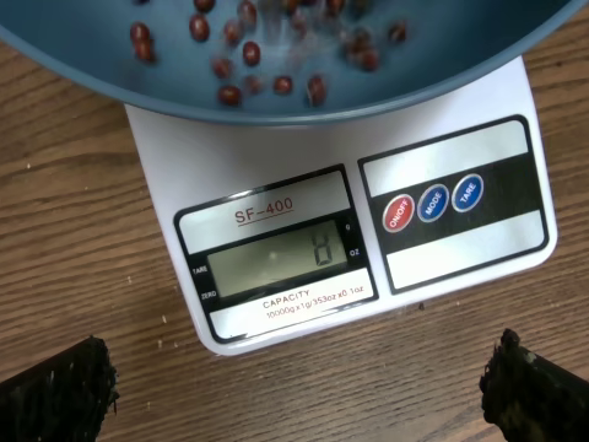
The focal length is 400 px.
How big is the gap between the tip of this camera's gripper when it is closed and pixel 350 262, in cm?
6.8

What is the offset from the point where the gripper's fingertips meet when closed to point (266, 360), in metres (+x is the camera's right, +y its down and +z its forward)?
(-0.015, 0.027, 0.080)

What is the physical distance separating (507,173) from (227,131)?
11.1 cm

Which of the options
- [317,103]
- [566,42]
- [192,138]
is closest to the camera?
[317,103]

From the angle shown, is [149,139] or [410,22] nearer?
[410,22]

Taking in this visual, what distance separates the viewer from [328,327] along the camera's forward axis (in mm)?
162

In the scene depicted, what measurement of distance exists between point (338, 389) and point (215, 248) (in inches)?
3.31

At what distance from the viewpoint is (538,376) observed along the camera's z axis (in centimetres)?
7.9

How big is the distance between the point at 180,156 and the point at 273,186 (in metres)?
0.036

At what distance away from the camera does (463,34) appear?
0.365ft

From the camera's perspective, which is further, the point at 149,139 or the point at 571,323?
the point at 571,323

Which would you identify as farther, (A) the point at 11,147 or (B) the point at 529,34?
(A) the point at 11,147

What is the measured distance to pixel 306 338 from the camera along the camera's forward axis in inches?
6.91

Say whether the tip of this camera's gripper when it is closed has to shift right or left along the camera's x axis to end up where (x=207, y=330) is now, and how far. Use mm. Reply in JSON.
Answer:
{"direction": "left", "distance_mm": 37}

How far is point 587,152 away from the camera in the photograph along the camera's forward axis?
174 millimetres

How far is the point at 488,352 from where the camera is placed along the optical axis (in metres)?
0.176

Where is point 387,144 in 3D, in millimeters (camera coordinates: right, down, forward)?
(36, -30, 153)

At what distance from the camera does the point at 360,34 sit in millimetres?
129

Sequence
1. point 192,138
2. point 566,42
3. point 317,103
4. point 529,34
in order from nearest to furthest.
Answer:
point 529,34 → point 317,103 → point 192,138 → point 566,42

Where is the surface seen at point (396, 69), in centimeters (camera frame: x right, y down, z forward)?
(3.2, -4.7, 12.2)

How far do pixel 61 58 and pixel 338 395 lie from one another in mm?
160

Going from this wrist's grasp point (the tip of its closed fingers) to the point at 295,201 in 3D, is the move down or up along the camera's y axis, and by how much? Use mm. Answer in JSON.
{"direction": "up", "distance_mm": 41}

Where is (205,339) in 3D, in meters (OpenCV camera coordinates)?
(-0.035, 0.047, 0.161)

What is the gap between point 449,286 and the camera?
0.161 meters

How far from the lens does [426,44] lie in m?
0.120

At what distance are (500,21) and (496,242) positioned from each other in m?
0.091

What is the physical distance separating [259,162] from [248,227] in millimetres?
25
